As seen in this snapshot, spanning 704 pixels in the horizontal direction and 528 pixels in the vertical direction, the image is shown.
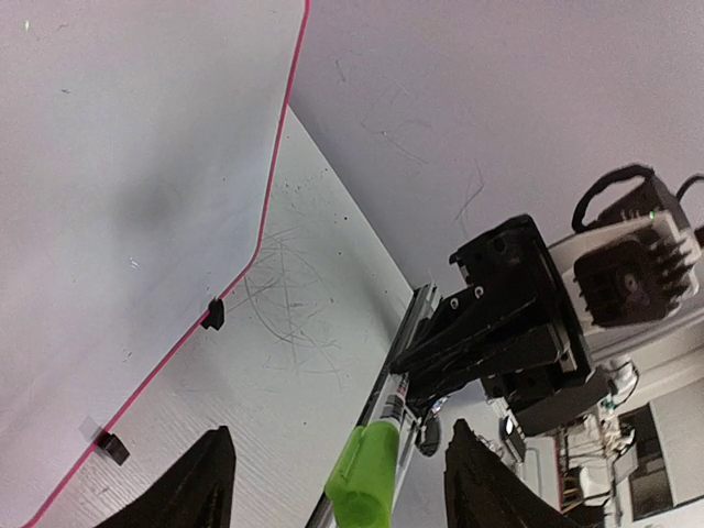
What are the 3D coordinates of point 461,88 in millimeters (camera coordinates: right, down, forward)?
(199, -282, 562)

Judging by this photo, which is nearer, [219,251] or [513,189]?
[219,251]

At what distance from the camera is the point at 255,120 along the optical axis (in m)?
0.27

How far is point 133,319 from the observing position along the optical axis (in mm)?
209

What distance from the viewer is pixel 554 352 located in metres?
0.16

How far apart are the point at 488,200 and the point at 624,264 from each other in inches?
21.15

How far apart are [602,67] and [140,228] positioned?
2.146 ft

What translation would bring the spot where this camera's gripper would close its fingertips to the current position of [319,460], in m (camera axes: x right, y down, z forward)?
(-0.026, 0.175, 0.284)

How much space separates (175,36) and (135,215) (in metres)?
0.09

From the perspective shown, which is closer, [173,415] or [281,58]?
[281,58]

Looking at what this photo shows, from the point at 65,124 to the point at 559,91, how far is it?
0.63 metres

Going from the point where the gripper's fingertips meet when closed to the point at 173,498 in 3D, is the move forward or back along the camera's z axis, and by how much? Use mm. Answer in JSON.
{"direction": "back", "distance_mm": 39}

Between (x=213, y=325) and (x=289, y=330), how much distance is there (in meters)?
0.12

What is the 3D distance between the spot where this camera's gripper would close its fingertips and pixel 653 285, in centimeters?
12.2

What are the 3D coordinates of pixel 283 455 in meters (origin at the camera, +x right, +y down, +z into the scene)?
(-0.061, 0.204, 0.345)

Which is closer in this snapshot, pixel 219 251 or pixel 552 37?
pixel 219 251

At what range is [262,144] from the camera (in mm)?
299

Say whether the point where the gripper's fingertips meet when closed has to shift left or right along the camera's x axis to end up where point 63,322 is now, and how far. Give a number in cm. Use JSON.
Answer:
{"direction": "left", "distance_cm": 13.5}

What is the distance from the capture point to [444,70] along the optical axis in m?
0.56

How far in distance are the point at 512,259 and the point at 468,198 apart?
0.49 metres

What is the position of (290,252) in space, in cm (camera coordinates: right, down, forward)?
(-6.8, -0.6, 49.4)

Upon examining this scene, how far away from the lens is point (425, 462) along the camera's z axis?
511 millimetres

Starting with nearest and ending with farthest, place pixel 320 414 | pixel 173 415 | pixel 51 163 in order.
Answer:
pixel 51 163
pixel 173 415
pixel 320 414

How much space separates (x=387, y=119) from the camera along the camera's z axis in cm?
63.4

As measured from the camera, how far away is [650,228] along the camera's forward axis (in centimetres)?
10.4

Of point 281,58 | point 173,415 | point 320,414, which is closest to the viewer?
point 281,58

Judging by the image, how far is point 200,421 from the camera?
0.973 ft
